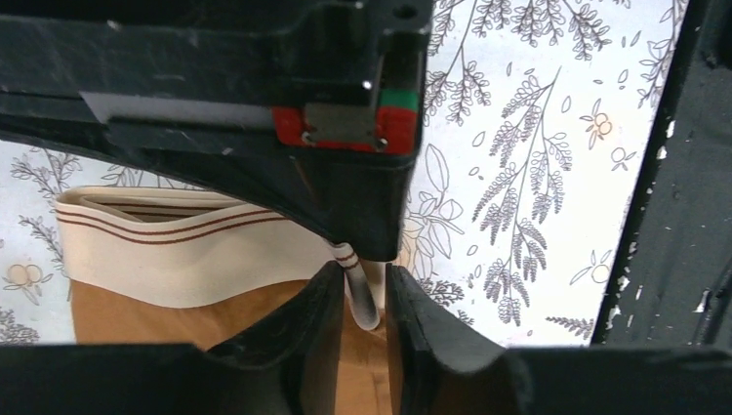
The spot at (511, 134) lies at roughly 6.8 in from the camera.
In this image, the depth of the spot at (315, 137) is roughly 2.4 in.
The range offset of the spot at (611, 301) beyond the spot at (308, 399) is 4.2 in.
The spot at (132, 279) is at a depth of 7.1 in.
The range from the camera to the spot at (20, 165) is 7.3 in.
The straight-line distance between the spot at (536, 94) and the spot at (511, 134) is 0.7 in.
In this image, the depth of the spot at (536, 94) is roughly 6.6 in.
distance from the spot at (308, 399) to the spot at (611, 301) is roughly 6.3 in
